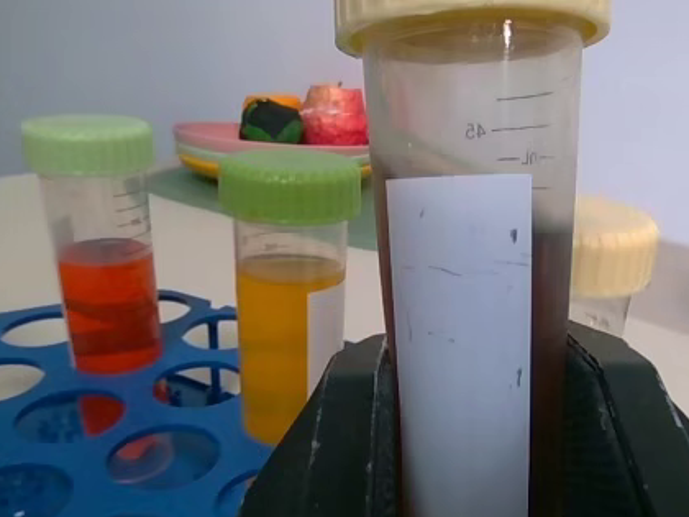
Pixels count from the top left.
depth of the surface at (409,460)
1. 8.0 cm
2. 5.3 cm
1. 8.0 cm
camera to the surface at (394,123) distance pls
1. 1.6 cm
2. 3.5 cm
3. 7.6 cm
3. 7.6 cm
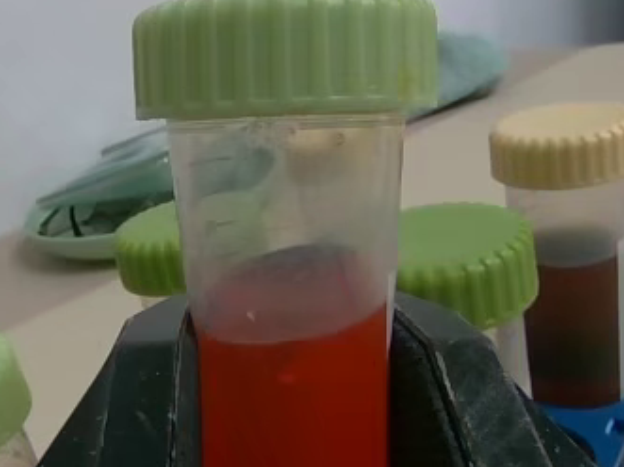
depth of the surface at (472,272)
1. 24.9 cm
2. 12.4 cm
2. 12.4 cm
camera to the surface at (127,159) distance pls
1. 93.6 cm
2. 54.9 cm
2. 54.9 cm
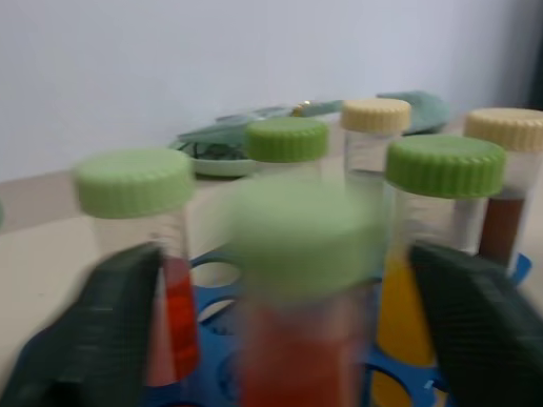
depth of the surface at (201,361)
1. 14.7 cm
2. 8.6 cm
1. 14.7 cm
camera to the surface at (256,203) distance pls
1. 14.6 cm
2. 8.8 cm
2. 8.8 cm
